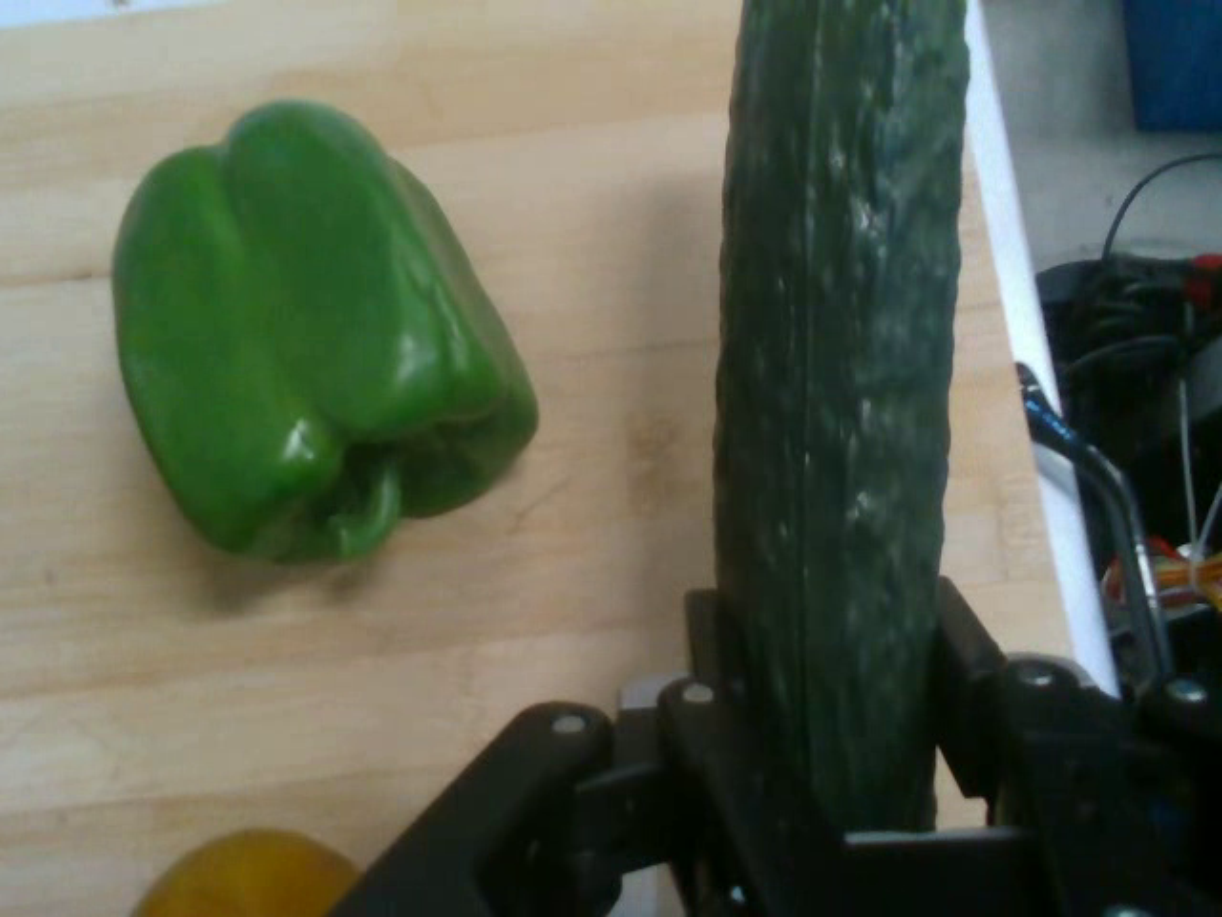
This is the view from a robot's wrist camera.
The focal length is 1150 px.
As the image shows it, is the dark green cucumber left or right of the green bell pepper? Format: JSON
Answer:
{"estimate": "right"}
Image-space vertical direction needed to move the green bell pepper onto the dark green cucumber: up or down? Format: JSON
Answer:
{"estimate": "up"}
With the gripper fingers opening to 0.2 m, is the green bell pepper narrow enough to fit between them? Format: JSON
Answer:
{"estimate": true}
